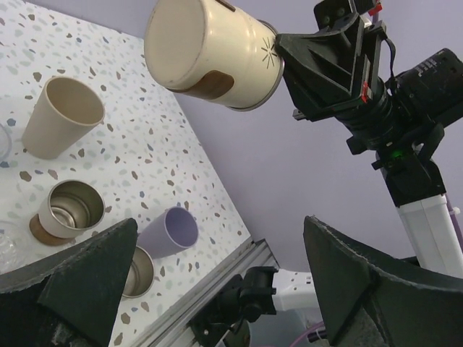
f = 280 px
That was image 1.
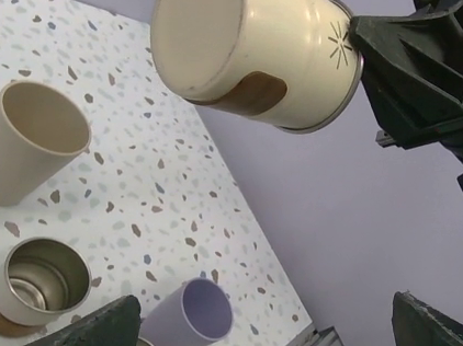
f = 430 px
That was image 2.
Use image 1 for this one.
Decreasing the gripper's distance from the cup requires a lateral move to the left.
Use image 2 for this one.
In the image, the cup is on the left.
